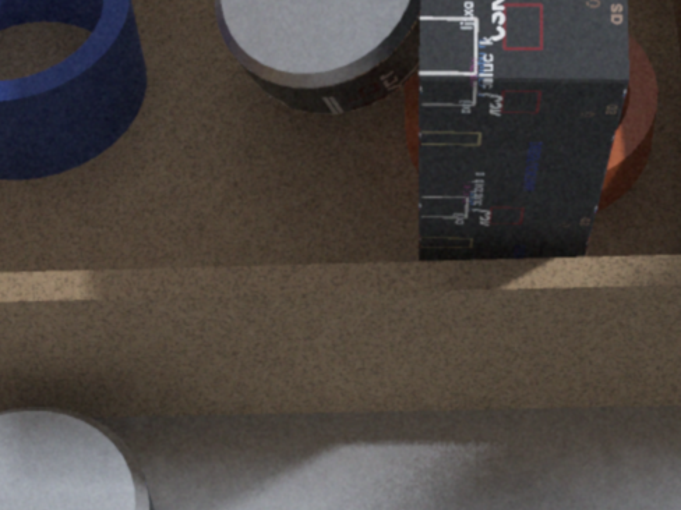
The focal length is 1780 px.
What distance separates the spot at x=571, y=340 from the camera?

59.8 cm.

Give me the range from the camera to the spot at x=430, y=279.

57.8 cm.

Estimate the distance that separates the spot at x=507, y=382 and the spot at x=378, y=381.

4.5 cm.

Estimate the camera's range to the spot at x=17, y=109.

67.1 cm.

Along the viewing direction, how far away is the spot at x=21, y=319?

59.1 cm.

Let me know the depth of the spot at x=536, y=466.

62.1 cm.

